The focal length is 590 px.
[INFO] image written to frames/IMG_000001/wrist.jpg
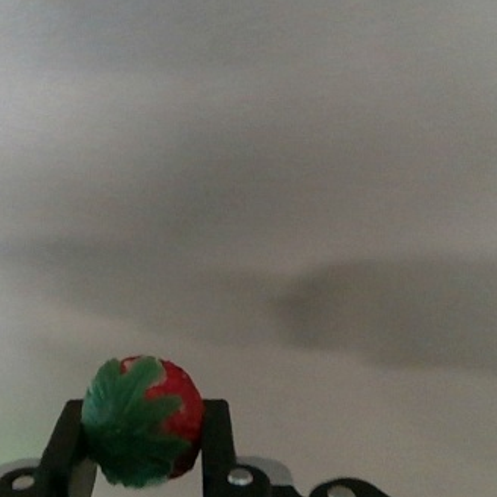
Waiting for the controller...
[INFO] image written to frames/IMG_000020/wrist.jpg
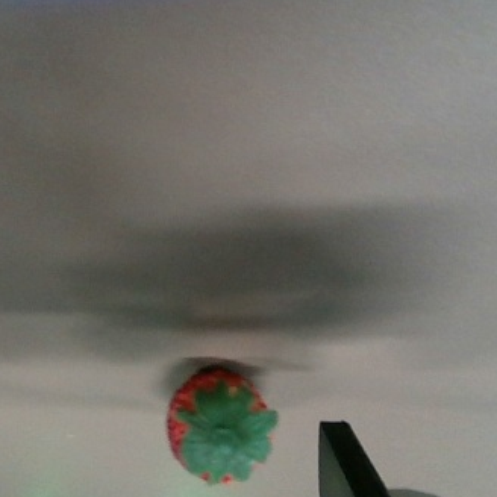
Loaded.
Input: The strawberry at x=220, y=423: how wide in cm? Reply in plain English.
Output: Somewhere near 3.0 cm.
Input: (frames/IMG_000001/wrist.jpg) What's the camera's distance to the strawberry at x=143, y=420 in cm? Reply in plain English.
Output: 13.5 cm from the camera.
